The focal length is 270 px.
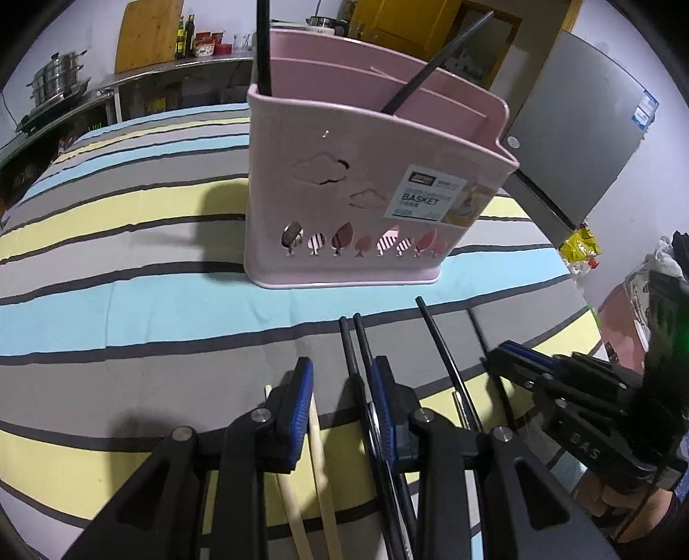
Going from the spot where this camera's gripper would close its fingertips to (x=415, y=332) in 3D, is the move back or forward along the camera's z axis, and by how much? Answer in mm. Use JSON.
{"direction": "forward", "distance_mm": 35}

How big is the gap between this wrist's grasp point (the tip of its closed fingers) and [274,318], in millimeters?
46

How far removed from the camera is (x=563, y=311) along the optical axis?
0.220 m

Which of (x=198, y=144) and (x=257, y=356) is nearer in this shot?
(x=257, y=356)

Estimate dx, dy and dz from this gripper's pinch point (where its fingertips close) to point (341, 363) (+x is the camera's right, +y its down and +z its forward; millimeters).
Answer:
(0, 2, 11)

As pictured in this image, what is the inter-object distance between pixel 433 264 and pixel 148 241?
20.8cm

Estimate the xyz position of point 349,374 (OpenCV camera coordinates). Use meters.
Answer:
(0.004, 0.043, 0.139)

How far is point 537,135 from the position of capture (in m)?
0.698

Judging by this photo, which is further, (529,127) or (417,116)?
(529,127)

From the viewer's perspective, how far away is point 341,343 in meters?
0.148

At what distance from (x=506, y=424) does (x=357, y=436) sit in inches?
4.32

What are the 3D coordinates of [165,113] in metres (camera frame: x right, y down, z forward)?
(-0.313, -0.326, 0.308)

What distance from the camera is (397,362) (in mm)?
150

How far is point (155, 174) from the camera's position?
18.8cm

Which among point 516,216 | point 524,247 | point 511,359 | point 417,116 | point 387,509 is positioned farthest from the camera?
point 516,216

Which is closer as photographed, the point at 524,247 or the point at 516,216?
the point at 524,247

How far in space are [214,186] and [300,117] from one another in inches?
5.97

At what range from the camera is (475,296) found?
197 mm

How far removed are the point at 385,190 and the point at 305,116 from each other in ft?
0.176

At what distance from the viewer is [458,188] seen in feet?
0.402

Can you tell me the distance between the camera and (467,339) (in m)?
0.172

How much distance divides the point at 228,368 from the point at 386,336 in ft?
0.304

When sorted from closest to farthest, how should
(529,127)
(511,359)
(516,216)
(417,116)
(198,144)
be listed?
(417,116), (511,359), (198,144), (516,216), (529,127)

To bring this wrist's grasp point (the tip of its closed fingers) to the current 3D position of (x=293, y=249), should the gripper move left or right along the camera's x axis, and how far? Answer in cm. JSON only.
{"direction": "left", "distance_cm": 2.6}

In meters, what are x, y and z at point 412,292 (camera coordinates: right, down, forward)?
(0.051, -0.003, 0.183)

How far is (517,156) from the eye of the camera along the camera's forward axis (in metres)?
0.819
